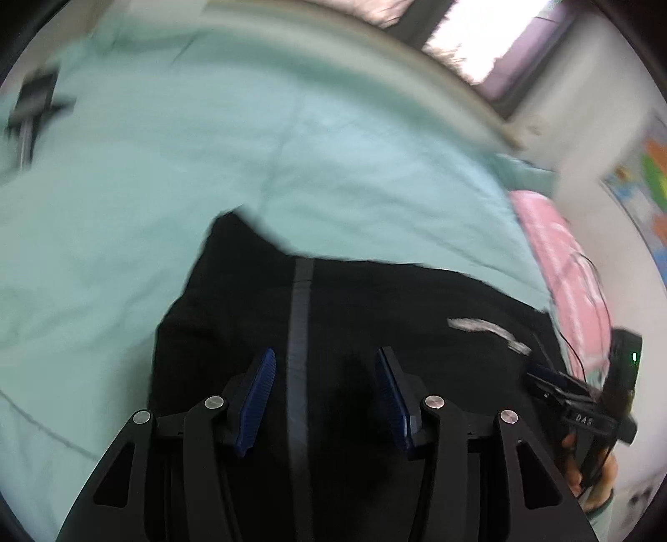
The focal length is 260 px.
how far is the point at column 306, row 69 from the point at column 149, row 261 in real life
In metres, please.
In the real scene, the point at column 149, row 261 and the point at column 306, row 69 are separated by 0.716m, point to point.
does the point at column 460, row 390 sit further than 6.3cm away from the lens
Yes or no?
Yes
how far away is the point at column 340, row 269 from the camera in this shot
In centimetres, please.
The point at column 340, row 269 lies at roughly 18.4cm from the camera.
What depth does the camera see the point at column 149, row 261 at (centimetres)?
The depth of the point at column 149, row 261 is 16.4cm.
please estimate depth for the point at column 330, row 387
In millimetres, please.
The range from the camera to the point at column 330, row 387 is 126mm.
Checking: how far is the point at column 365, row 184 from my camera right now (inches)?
The point at column 365, row 184 appears at a camera distance of 14.0in.
